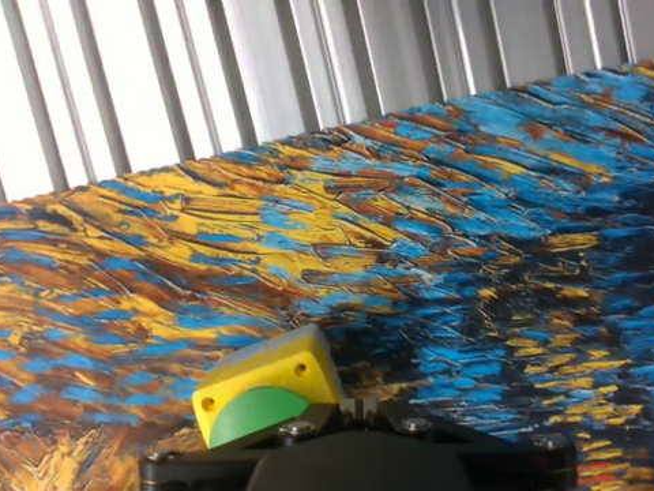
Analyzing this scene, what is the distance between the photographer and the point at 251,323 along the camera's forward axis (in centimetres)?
40.2

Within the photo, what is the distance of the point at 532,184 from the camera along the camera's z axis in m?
0.380

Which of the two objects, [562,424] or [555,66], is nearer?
[555,66]

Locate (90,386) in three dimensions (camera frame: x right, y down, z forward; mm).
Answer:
(-151, 91, 411)

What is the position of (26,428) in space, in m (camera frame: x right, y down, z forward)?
(-0.194, 0.118, 0.416)

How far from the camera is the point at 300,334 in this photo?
1.229 feet

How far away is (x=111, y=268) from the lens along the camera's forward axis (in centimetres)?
40.2

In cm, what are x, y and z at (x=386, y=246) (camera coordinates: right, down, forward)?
(3.8, 0.0, 39.1)

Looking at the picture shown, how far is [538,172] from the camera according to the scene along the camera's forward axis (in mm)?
378

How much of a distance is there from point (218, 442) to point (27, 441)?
179 mm

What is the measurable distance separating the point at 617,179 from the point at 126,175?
308 millimetres

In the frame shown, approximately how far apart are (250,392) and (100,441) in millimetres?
151

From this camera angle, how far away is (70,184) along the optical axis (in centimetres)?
39.9

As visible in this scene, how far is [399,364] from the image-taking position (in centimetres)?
39.9

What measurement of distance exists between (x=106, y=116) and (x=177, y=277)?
10.8 centimetres

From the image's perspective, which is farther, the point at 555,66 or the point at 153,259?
the point at 153,259

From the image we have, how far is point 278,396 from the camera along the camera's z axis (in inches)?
12.46

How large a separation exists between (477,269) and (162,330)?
8.10 inches

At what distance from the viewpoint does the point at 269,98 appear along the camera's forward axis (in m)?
0.386

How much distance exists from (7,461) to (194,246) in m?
0.188
